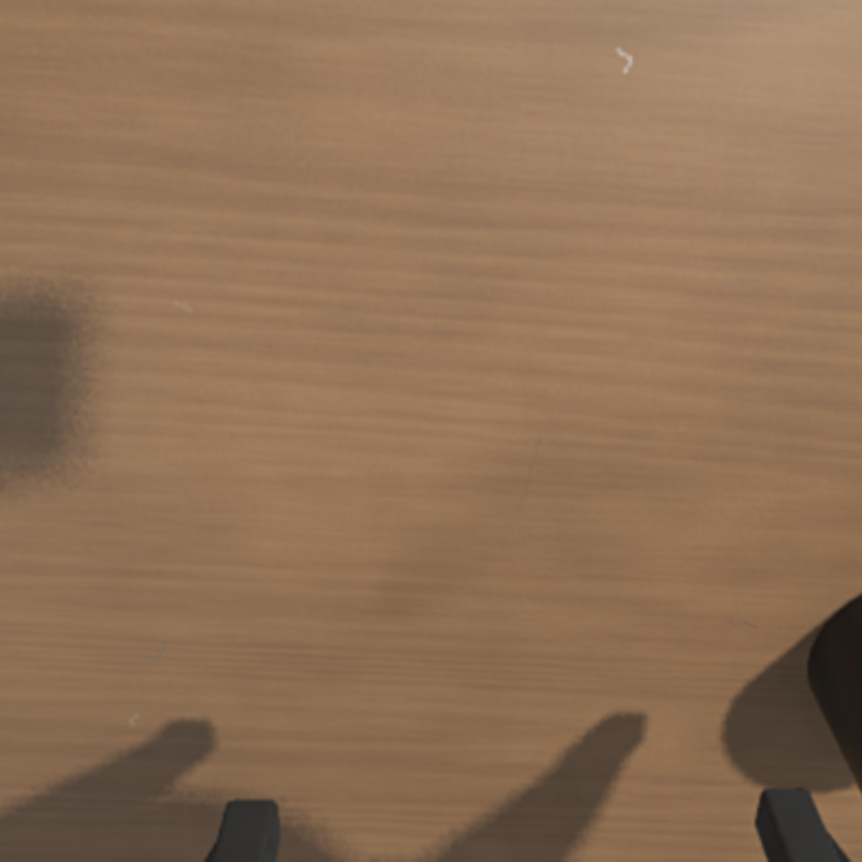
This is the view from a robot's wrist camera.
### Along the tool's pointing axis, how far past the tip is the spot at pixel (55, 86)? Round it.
0.04 meters

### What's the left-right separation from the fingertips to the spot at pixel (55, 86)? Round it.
left 0.07 meters

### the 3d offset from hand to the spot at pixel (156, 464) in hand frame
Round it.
left 0.06 meters, up 0.04 meters, forward 0.03 meters

